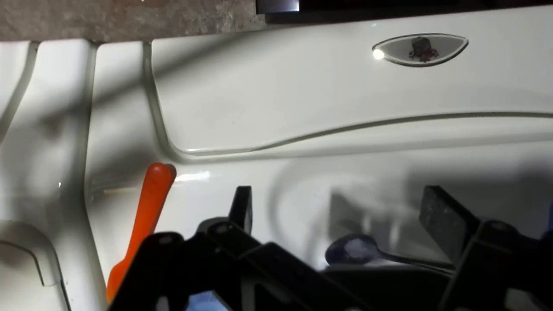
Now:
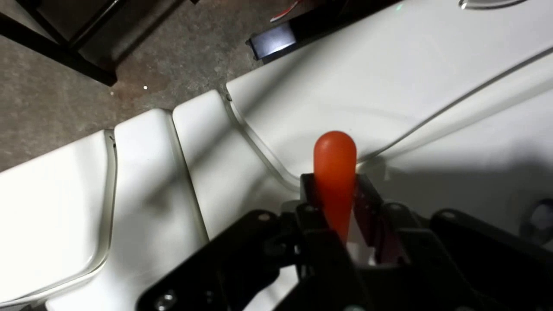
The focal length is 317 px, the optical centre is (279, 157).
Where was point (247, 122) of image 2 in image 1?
[155, 83]
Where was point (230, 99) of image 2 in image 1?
[150, 57]
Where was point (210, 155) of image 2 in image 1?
[112, 100]
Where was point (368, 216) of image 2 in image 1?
on the gripper
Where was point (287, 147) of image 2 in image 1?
[177, 118]
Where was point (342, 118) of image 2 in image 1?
[229, 110]
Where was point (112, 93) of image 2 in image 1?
out of view
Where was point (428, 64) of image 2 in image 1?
[322, 92]
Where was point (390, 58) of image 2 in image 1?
[296, 73]
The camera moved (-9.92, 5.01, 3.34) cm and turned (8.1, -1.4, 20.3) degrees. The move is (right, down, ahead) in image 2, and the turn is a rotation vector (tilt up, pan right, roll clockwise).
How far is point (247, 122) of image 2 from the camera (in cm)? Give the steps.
Match in image 1: (155, 83)
Lens distortion: small
Corrected for the turn = (155, 83) rotated by (-8.1, 1.4, -20.3) degrees = (155, 173)
Parallax in x = 155 - 247 = -92 px
Pixels from centre = 155 - 279 = -124 px
Depth = (focal length × move right - pixels from centre × move ahead) / parallax = (317 × (-9.92) - (-124) × 3.34) / (-92) = (-3144.64 - (-414.16)) / (-92) = -2730.48 / (-92) = 29.7 cm
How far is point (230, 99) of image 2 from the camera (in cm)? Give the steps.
Match in image 1: (150, 57)
Lens distortion: small
Corrected for the turn = (150, 57) rotated by (-8.1, 1.4, -20.3) degrees = (144, 152)
Parallax in x = 144 - 230 = -86 px
Pixels from centre = 144 - 279 = -135 px
Depth = (focal length × move right - pixels from centre × move ahead) / parallax = (317 × (-9.92) - (-135) × 3.34) / (-86) = (-3144.64 - (-450.9)) / (-86) = -2693.74 / (-86) = 31.3 cm
